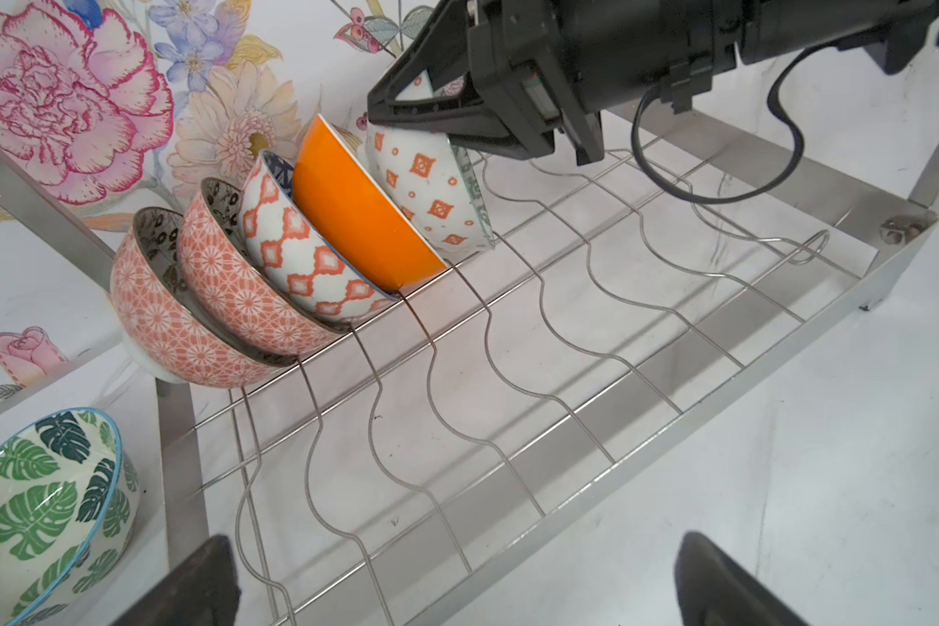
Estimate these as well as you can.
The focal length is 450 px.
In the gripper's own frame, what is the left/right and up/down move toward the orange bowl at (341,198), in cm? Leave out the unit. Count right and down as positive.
-6, -3
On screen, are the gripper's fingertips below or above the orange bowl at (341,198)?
below
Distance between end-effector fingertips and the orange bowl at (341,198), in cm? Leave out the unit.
18
